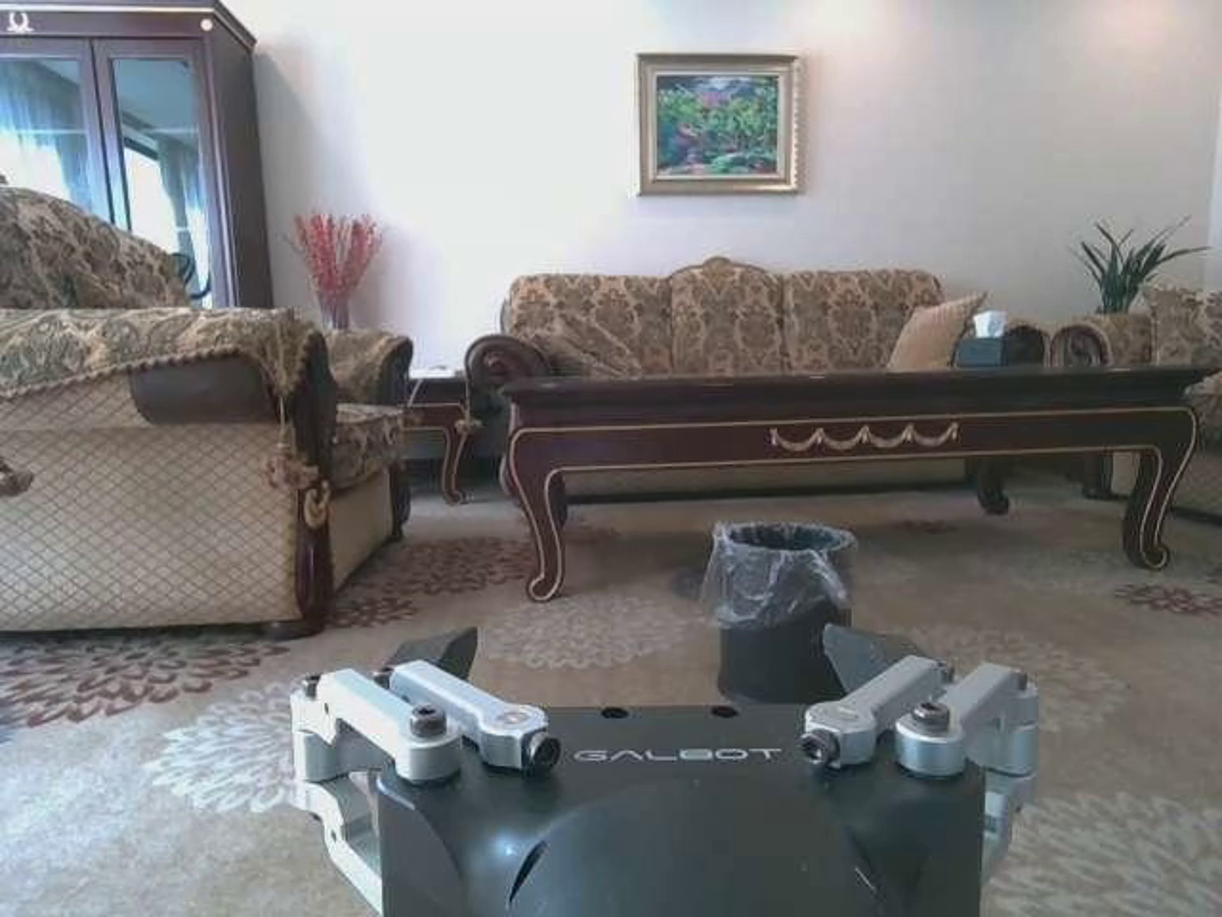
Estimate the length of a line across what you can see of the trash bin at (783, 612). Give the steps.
True size ≈ 23.2 cm
Endpoints: (704, 607), (850, 618)
Apparent size = √((850 − 704)² + (618 − 607)²) = 146 px
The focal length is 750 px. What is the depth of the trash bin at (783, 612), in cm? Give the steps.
Depth = focal length × true size ÷ apparent size = 750 × 23.2 ÷ 146 = 119.2 cm
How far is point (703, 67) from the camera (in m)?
3.55
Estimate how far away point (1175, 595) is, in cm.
165.9
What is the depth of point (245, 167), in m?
3.28
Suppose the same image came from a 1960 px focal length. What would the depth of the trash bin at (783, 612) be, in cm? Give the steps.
Depth = focal length × true size ÷ apparent size = 1960 × 23.2 ÷ 146 = 311.5 cm
